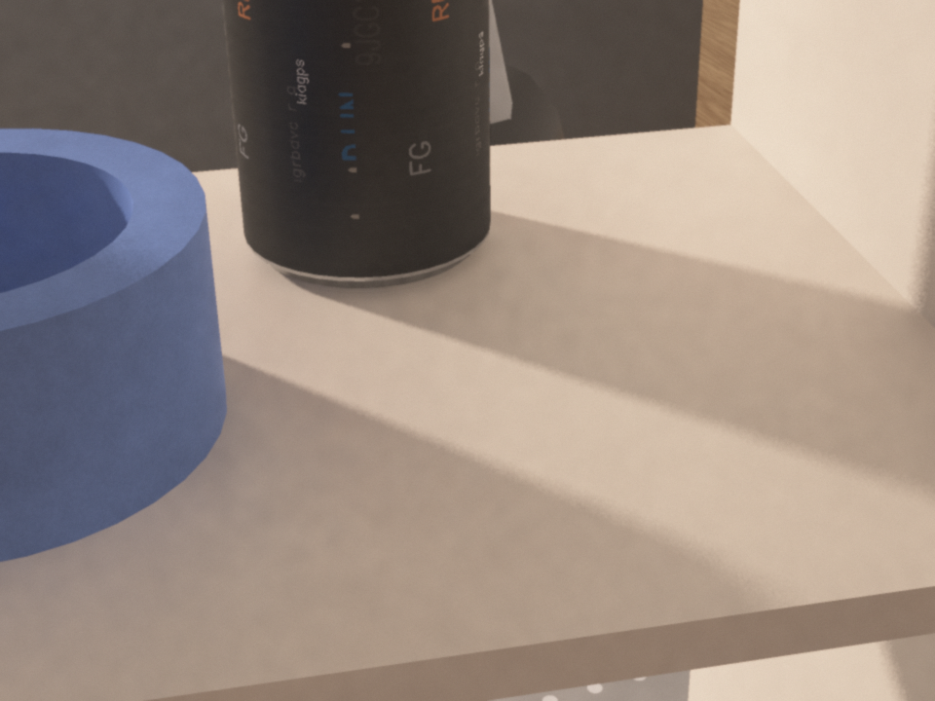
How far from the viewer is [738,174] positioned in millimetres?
448

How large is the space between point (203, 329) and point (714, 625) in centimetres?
11.8

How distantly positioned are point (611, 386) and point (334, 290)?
82 mm

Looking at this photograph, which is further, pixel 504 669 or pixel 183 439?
pixel 183 439

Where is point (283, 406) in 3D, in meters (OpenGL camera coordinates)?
(-0.041, -0.012, -0.337)

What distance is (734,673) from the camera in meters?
0.540

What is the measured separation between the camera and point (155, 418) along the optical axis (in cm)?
29.8

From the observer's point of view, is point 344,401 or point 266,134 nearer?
point 344,401

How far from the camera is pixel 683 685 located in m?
0.652

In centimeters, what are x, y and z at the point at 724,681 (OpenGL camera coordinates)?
(9.3, -12.0, -55.3)

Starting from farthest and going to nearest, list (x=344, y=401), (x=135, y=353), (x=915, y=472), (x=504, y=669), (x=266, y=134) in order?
(x=266, y=134), (x=344, y=401), (x=915, y=472), (x=135, y=353), (x=504, y=669)

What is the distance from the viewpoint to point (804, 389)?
1.115 feet

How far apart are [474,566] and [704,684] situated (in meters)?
0.317

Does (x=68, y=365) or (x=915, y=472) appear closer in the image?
(x=68, y=365)

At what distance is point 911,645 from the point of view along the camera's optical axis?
396mm

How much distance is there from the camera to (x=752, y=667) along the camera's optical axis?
52.1cm

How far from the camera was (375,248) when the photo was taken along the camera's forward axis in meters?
0.377

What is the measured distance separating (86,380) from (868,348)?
0.591 ft

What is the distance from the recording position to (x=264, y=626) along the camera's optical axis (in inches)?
10.66

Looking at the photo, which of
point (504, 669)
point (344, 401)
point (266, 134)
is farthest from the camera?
point (266, 134)

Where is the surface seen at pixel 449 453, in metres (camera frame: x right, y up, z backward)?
(-0.004, -0.022, -0.319)

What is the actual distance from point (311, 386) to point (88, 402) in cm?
7.0

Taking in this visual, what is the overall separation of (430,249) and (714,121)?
10.614 feet
